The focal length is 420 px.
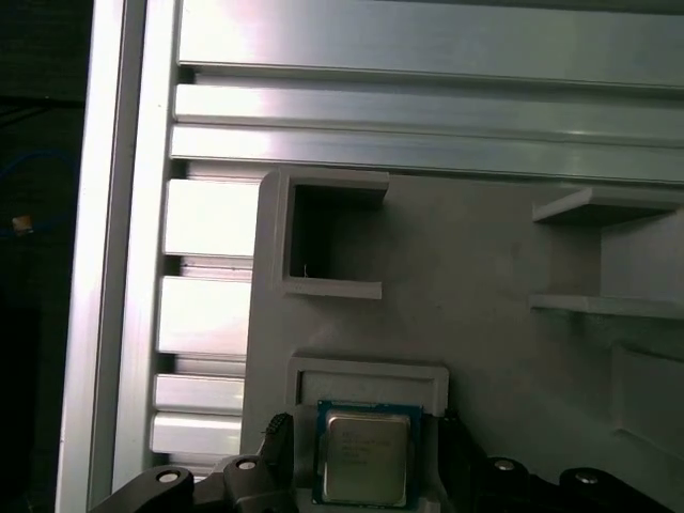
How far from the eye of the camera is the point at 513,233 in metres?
0.17

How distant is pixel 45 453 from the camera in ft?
3.34

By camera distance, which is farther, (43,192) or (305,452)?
(43,192)

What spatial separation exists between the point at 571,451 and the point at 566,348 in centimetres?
3.9

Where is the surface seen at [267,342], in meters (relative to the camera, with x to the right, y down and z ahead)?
(-0.029, 0.031, 0.165)

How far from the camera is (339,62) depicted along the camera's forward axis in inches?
6.95

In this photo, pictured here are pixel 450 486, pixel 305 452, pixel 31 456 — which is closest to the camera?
pixel 450 486

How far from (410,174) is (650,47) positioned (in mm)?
114

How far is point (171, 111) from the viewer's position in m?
0.18

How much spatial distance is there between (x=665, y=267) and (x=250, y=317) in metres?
0.14

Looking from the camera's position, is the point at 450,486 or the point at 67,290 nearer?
the point at 450,486

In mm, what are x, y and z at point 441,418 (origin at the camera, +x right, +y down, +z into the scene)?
(36, 57, 153)

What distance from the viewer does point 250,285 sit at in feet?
0.56

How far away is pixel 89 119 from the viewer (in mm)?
175

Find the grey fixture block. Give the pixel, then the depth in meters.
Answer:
[482,268], 0.165 meters

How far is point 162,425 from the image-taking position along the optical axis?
171mm

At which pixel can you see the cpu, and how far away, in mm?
[363,456], 148 mm

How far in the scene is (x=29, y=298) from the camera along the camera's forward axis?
40.72 inches

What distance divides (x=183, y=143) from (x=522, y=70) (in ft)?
0.48
